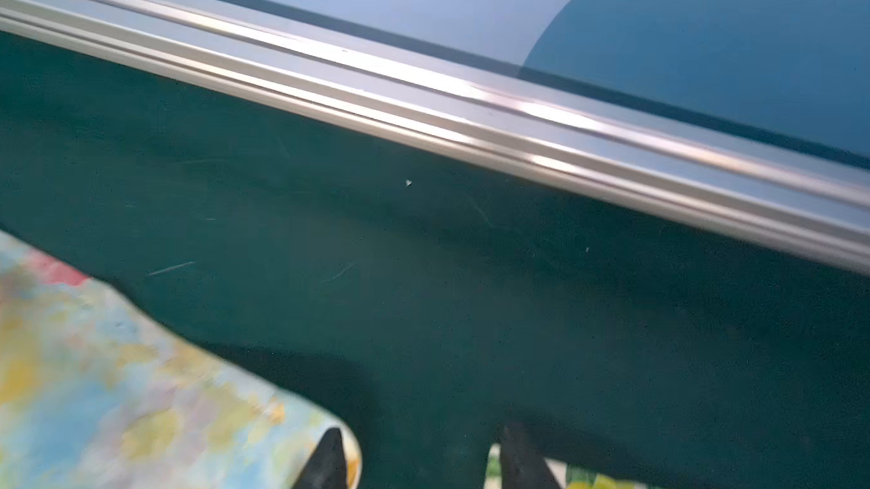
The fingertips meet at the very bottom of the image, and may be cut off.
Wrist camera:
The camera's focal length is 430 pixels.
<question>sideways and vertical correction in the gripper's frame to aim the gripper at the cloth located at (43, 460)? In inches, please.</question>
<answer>6.9 left; 4.2 down</answer>
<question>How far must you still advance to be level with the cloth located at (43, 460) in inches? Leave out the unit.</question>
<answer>2.9</answer>
